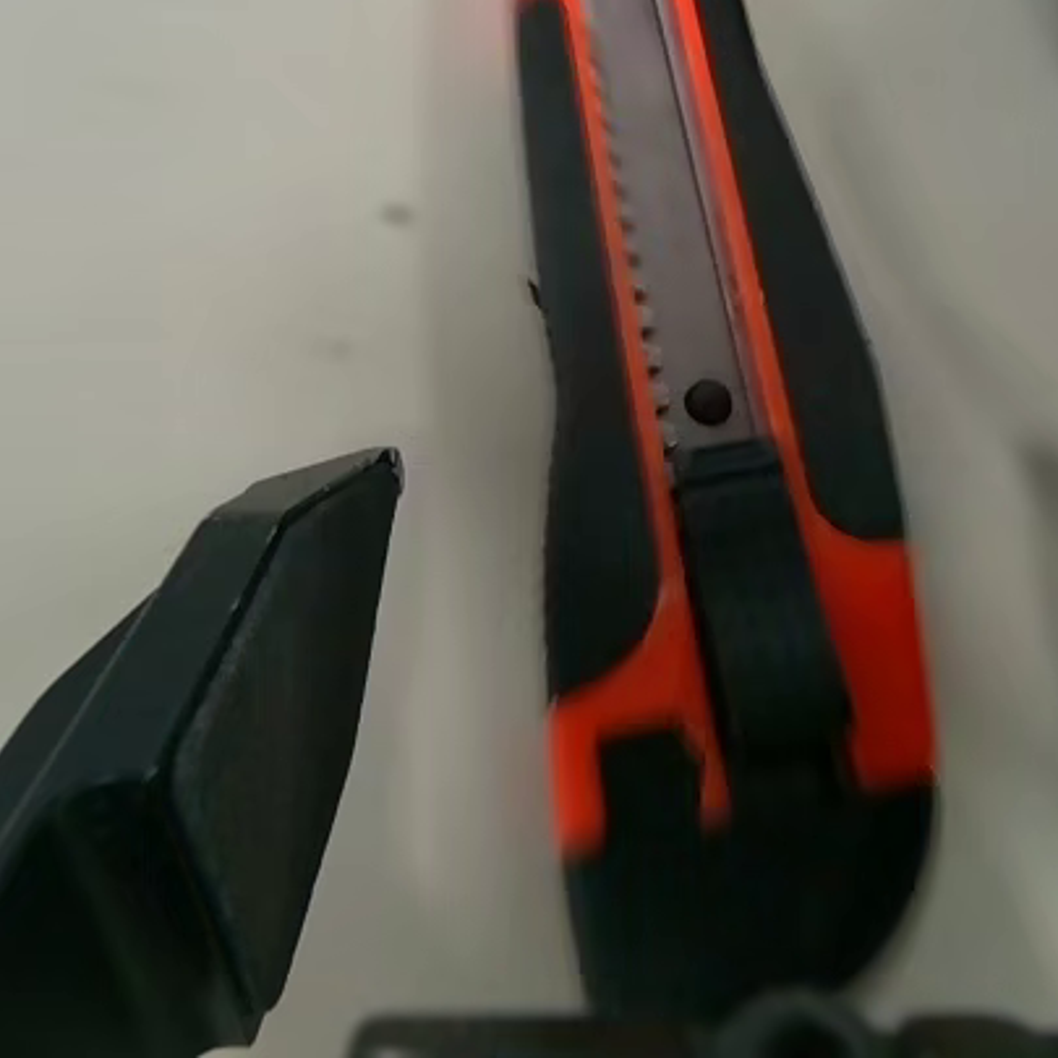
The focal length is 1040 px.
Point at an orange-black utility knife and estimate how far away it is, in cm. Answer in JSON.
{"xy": [743, 730], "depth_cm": 9.4}
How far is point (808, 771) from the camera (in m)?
0.09
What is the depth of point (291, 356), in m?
0.12
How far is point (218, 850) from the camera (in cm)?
6.2
